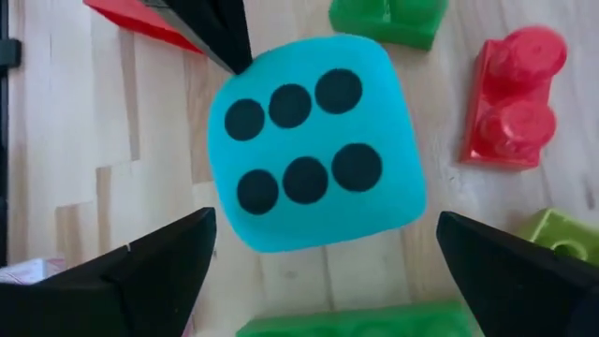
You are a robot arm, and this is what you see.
Prompt: If you cut the picture in two and binned the half with the green brick at pixel (396,21), which half, left or right, did you bin?
Response: Right.

Prompt: Which of the green brick at pixel (396,21) or the cyan die at pixel (314,160) would a ball rolled straight from the camera at constant speed take longer to hit, if aimed at each in turn?
Response: The green brick.

Prompt: In a camera frame with z pointing forward, is the z-offset from the cyan die at pixel (314,160) to the green brick at pixel (396,21) negative or positive?
Response: Positive.

Prompt: If the gripper's lateral error is its position minus the green brick at pixel (396,21)'s, with leftward positive in the camera view, is that error negative or positive?
Response: Positive.

